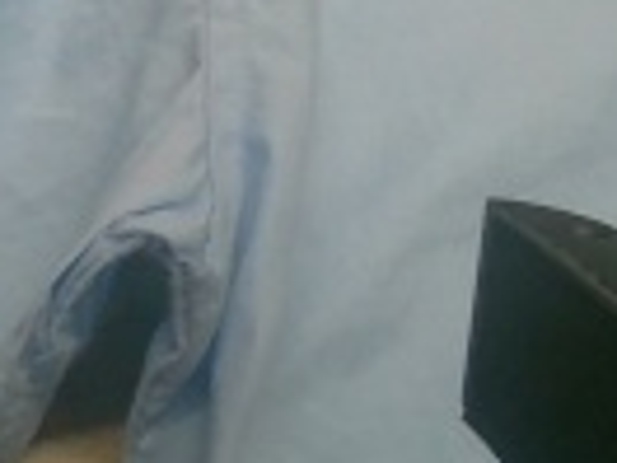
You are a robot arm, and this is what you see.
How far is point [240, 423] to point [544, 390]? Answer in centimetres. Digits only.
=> 6.1
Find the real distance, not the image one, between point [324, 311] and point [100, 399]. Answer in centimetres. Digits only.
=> 4.1
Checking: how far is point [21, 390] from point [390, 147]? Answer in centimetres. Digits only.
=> 9.4
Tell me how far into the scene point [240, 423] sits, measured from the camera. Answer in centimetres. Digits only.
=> 14.5
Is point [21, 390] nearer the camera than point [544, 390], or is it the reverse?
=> point [544, 390]
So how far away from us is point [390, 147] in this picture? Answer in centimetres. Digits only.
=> 19.1
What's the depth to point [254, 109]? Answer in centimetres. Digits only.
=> 16.9
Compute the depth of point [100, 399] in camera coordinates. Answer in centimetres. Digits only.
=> 14.3
